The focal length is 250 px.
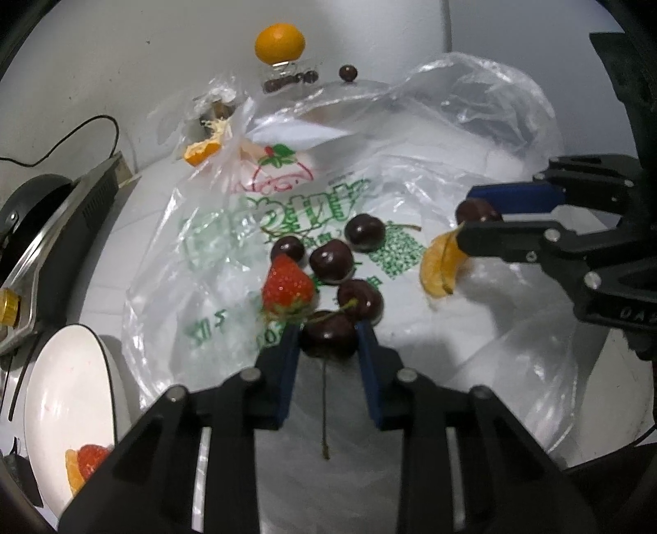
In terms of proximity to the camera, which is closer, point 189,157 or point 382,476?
point 382,476

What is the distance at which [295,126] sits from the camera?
16.8cm

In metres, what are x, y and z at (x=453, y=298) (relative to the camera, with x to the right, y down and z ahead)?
(0.082, 0.021, 0.147)

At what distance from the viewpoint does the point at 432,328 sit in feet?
0.448

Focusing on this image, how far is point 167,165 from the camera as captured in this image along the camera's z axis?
1.356ft

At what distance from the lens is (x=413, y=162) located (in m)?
0.193

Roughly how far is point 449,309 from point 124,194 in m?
0.558

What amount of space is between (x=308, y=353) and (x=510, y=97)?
209 millimetres

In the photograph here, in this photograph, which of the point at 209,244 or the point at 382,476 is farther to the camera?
the point at 209,244

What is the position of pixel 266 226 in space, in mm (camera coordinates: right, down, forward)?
(-53, -34, 216)

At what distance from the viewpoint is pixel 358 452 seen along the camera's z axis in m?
0.096

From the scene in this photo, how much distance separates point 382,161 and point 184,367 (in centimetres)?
22.1

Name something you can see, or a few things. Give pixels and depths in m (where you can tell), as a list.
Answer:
- dark cherry (328, 335): 0.111 m
- white plate (61, 406)
- orange segment (442, 267): 0.147 m
- whole orange (279, 42)
- clear plastic bag (410, 136)
- white table (136, 229): 0.263 m

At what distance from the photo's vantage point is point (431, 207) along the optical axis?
194 mm

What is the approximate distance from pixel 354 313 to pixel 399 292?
1.79 inches

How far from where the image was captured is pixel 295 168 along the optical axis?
183mm

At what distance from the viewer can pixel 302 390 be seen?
4.82 inches
